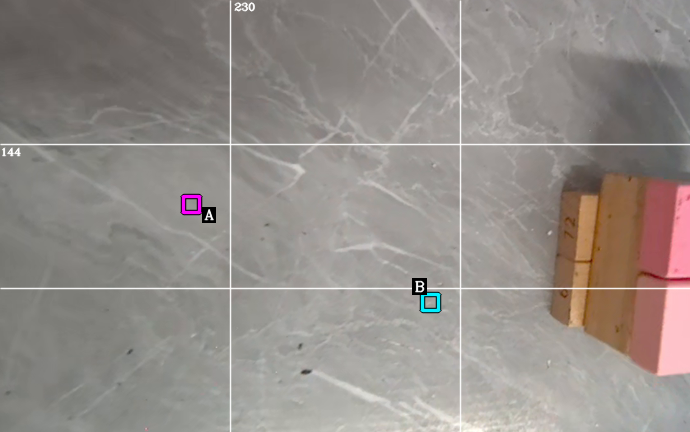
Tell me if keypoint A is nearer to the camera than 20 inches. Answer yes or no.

Yes.

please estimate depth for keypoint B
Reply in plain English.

Along the camera's viewing axis, keypoint B is 8 inches out.

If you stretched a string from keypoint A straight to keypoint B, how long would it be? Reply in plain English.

The direct distance between keypoint A and keypoint B works out to 3 inches.

